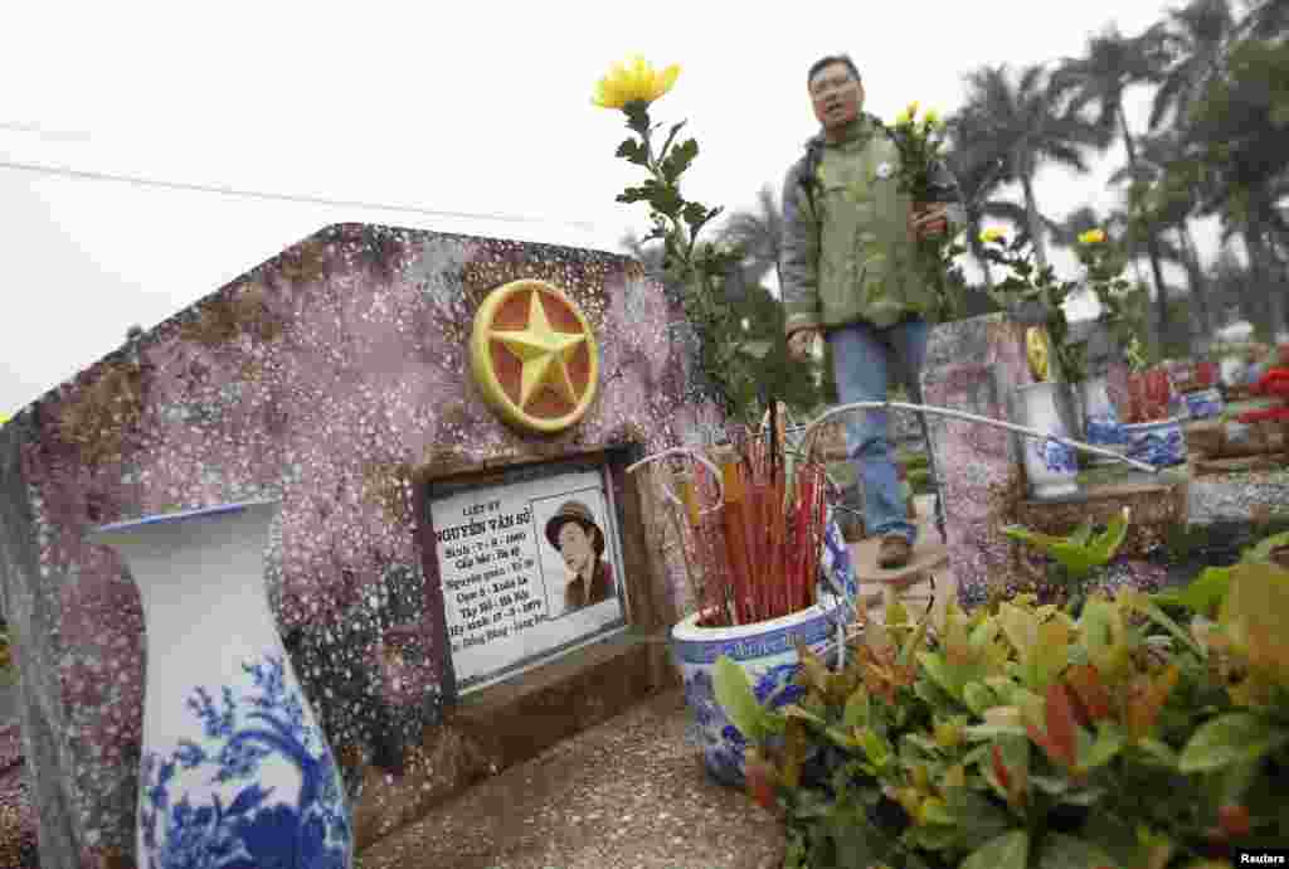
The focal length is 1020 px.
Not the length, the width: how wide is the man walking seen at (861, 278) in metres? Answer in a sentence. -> The breadth of the man walking seen at (861, 278) is about 0.6 m.
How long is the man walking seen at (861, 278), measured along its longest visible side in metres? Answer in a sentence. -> The longest visible dimension of the man walking seen at (861, 278) is 1.6 m.
